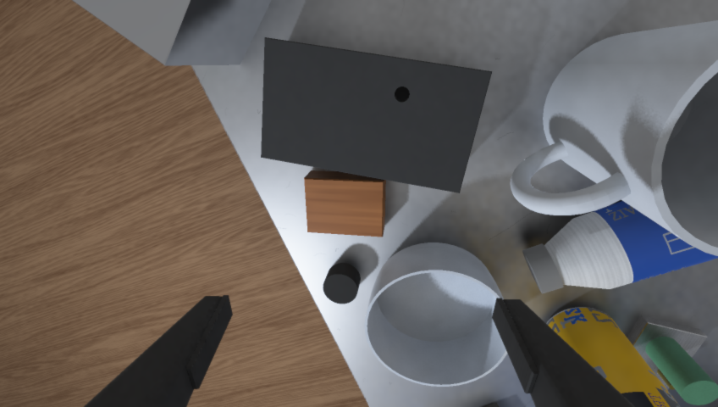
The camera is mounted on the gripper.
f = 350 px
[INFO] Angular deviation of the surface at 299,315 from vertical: 90 degrees
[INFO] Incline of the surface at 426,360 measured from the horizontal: 87 degrees
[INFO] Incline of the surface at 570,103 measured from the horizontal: 90 degrees
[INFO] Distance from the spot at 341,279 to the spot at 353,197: 69 mm
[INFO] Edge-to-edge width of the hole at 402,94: 8 mm
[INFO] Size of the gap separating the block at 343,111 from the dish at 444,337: 51 mm
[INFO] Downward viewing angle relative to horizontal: 67 degrees
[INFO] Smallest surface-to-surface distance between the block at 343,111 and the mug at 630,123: 25 mm
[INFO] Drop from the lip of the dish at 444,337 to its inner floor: 41 mm
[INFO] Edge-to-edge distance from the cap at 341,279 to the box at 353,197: 34 mm
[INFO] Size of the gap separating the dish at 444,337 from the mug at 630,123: 62 mm
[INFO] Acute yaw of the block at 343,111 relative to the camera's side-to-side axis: 8 degrees
